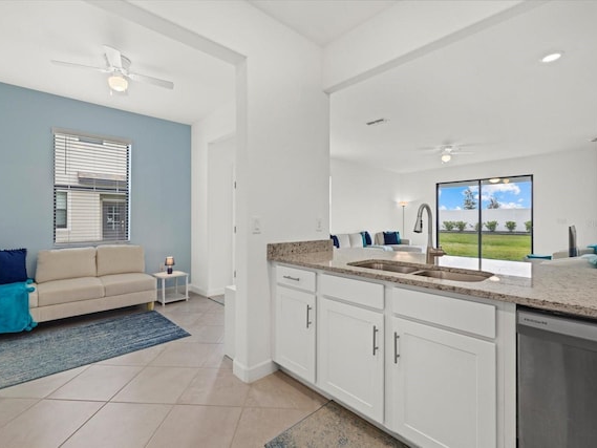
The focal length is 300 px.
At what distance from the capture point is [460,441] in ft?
4.19

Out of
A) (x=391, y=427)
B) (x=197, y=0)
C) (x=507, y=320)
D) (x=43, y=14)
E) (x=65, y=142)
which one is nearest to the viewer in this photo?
(x=507, y=320)

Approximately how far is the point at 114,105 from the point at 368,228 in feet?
20.9

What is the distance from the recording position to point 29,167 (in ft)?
11.3

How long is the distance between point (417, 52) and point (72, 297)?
157 inches

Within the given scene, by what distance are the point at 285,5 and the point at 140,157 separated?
10.3 ft

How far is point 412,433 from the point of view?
4.69 feet

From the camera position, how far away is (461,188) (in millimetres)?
8122

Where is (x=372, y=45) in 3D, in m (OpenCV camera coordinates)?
(0.55, -1.33, 2.22)

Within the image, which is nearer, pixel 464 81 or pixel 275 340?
pixel 275 340

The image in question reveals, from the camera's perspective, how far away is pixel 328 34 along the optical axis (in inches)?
95.3

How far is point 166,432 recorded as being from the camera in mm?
1618

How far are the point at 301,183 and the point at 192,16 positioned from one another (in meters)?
1.34

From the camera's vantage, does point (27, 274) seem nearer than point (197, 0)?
No

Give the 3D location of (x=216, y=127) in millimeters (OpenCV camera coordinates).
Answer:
(-1177, -1382, 4195)

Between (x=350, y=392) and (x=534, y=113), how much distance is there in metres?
4.55

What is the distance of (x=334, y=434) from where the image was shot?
5.29 ft

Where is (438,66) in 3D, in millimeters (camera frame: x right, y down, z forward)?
(1326, -1501, 2854)

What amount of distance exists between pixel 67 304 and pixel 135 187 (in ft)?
5.86

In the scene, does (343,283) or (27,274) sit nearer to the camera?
(343,283)

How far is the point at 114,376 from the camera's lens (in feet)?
7.21

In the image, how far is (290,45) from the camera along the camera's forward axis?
7.77 ft

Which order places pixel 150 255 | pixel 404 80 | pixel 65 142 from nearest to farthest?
1. pixel 404 80
2. pixel 65 142
3. pixel 150 255
